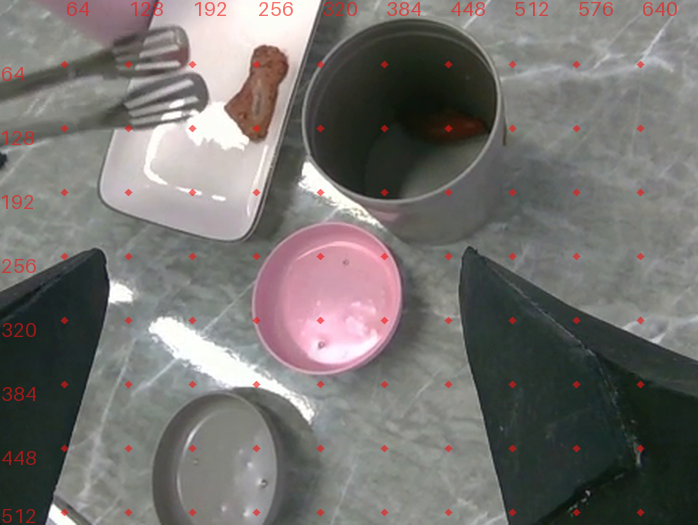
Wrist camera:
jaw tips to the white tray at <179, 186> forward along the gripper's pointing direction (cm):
25.0
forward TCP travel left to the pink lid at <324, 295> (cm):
15.6
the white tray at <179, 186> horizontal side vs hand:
left
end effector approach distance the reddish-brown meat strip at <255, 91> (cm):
30.2
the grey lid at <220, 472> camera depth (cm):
46.3
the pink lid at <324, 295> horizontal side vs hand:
right
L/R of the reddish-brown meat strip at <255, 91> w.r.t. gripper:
left
